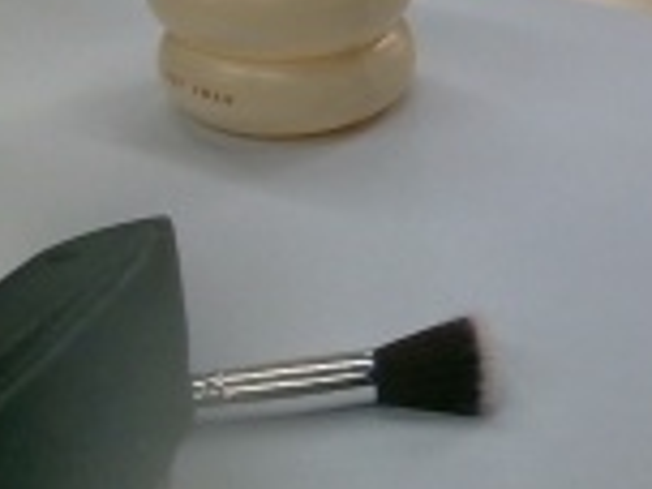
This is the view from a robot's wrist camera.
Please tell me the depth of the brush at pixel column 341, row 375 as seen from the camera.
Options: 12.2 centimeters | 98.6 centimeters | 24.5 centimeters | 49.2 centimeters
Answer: 24.5 centimeters
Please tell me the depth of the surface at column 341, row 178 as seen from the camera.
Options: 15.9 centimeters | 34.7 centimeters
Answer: 34.7 centimeters
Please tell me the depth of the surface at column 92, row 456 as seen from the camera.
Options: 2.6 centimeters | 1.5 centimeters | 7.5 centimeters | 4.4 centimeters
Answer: 7.5 centimeters
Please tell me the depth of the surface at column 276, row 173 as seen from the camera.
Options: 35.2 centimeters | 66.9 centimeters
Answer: 35.2 centimeters
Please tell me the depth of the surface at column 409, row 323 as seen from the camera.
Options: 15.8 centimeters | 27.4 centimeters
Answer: 27.4 centimeters
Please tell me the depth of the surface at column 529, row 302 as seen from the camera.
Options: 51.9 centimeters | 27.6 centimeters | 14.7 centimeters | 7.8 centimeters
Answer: 27.6 centimeters
